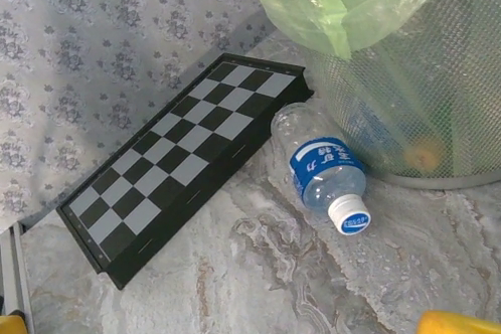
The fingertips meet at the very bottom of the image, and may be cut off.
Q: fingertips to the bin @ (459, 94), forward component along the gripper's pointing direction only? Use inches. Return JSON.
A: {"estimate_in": 7.8}
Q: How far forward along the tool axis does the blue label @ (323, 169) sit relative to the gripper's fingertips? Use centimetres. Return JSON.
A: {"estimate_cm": 25.2}
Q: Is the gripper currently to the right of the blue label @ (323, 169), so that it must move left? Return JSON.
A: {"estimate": false}
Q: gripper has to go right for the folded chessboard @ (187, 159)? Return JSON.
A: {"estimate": false}
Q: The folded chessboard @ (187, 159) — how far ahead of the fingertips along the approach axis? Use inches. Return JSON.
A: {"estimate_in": 15.3}
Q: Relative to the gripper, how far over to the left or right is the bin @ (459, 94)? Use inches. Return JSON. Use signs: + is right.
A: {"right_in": 6.5}
